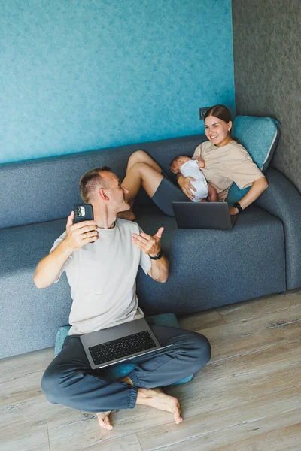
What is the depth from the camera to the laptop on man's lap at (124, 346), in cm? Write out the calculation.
Edge pixels: (85, 353), (154, 333)
Real size across the line of sight ~ 28.4 cm
Size in the image = sqrt((154 - 85)**2 + (353 - 333)**2) = 72 px
Focal length ~ 490 px
Depth = focal length * real size / size in the image = 490 * 28.4 / 72 = 193.3 cm
